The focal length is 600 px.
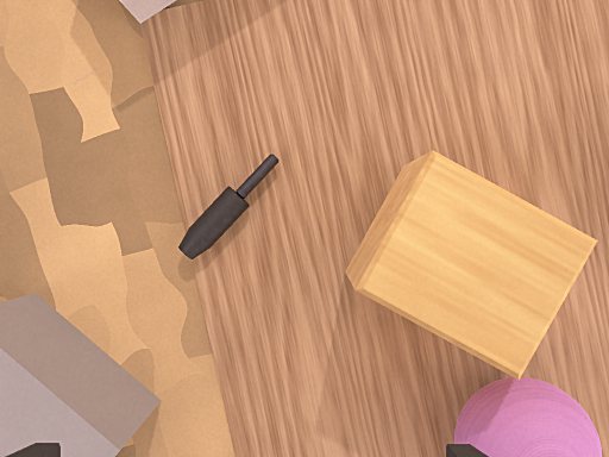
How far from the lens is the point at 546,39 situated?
20.2cm

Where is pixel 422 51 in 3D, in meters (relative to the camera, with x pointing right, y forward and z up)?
(0.040, 0.203, 0.060)

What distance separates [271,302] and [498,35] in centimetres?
12.0

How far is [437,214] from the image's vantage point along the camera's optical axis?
5.98 inches

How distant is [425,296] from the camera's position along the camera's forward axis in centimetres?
15.3

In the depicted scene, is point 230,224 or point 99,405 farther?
point 230,224

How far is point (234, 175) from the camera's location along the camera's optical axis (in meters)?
0.20

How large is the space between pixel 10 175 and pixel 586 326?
0.21 m

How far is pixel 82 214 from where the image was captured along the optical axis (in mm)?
208

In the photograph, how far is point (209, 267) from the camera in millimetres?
206

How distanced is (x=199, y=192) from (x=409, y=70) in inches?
3.28

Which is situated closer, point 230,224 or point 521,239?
point 521,239

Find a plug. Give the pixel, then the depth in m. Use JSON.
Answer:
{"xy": [223, 212], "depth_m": 0.196}

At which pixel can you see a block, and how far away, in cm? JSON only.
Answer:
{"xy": [62, 386], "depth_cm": 17.1}

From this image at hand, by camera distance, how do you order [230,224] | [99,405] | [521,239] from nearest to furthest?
[521,239], [99,405], [230,224]

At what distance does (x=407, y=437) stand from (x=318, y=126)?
0.366 feet

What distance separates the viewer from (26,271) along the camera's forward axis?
209 millimetres

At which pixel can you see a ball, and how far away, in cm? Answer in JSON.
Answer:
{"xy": [526, 421], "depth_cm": 16.8}

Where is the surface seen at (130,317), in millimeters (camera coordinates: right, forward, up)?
(-61, 208, -31)

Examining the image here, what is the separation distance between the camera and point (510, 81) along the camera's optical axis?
20.3 centimetres
